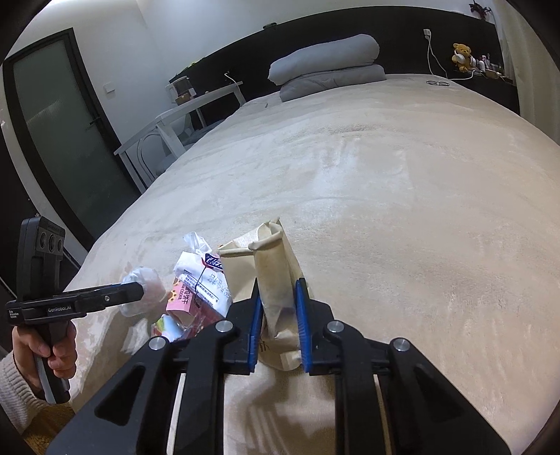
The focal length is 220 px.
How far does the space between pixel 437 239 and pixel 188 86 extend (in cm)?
175.3

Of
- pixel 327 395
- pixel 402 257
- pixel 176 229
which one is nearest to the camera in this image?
pixel 327 395

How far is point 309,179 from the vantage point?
0.998 feet

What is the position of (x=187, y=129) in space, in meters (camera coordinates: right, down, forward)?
(-0.867, -0.927, 1.770)

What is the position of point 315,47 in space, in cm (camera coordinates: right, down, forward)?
(20.8, -105.6, 93.6)

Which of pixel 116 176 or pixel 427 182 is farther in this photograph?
pixel 116 176

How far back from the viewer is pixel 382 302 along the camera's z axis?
0.15 m

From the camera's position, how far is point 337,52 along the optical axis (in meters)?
0.87

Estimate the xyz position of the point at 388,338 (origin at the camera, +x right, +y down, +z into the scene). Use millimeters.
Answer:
(82, 83, 132)

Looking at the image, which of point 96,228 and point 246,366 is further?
point 96,228

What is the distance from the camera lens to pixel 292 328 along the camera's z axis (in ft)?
0.35

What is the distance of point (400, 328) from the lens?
13.4cm

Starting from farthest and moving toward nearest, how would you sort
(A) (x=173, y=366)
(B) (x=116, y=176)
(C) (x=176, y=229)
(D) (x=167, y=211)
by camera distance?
(B) (x=116, y=176)
(D) (x=167, y=211)
(C) (x=176, y=229)
(A) (x=173, y=366)

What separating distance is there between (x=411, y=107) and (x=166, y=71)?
217.7 cm

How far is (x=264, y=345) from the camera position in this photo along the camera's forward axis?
0.11m

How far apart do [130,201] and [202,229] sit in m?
1.44

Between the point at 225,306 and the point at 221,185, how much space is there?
0.952 ft

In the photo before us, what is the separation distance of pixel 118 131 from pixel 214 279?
1.72m

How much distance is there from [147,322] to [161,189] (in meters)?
0.48

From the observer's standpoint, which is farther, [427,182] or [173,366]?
[427,182]

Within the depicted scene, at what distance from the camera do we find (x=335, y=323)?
0.261 feet

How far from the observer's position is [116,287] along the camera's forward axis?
0.510ft

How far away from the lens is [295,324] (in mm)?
109
